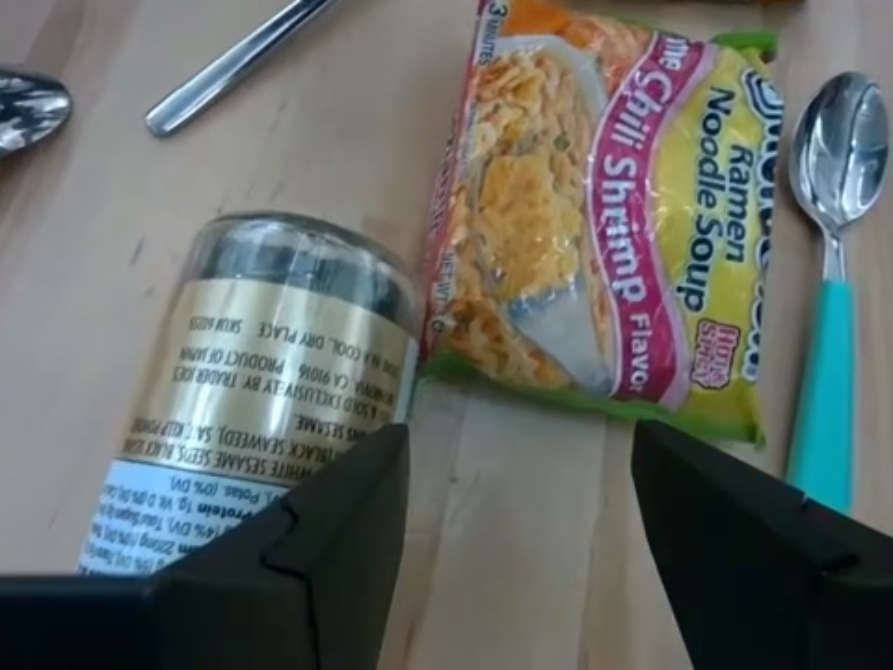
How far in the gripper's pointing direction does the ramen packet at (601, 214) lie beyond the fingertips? I'd say 2.8in.
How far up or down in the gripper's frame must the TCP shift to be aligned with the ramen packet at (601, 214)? Move 1.2in up.
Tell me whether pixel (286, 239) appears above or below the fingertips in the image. In the image, pixel (286, 239) is above the fingertips.
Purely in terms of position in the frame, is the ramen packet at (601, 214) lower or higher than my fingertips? In the frame, the ramen packet at (601, 214) appears higher than the fingertips.
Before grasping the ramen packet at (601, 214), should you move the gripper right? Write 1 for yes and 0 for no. 1
